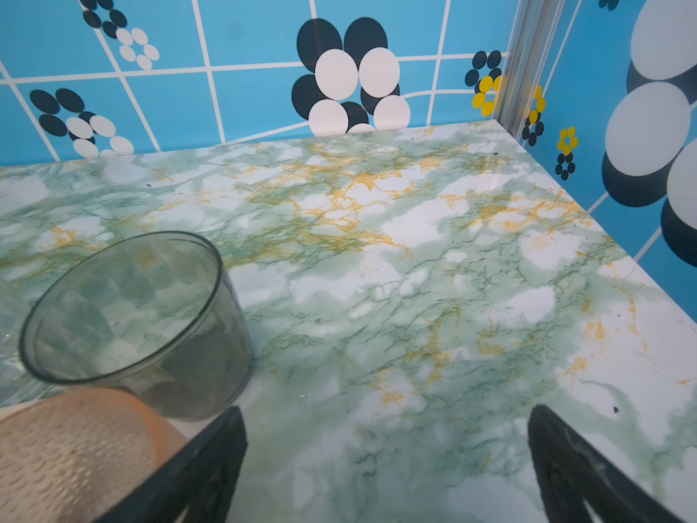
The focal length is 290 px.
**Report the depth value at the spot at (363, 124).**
429 millimeters.

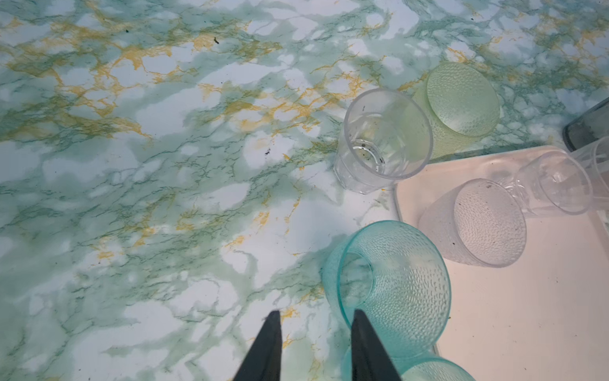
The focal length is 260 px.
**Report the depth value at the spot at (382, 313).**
242 millimeters.

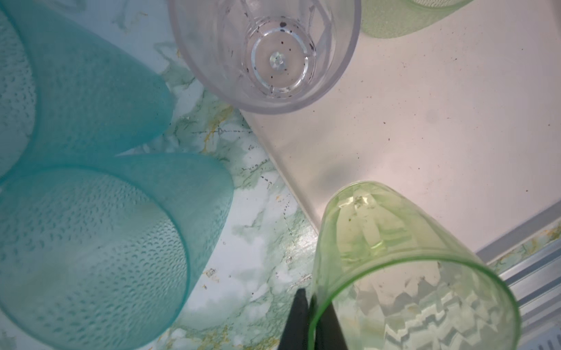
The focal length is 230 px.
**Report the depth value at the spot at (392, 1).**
109 millimeters.

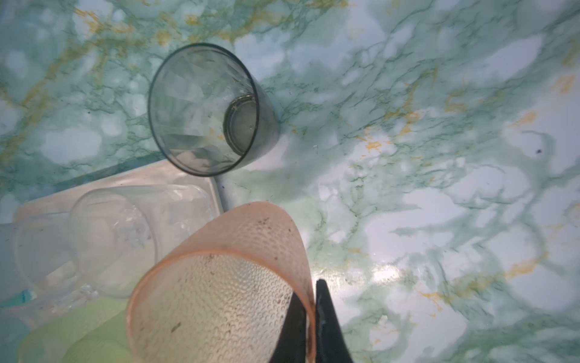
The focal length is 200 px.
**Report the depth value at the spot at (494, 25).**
161 millimeters.

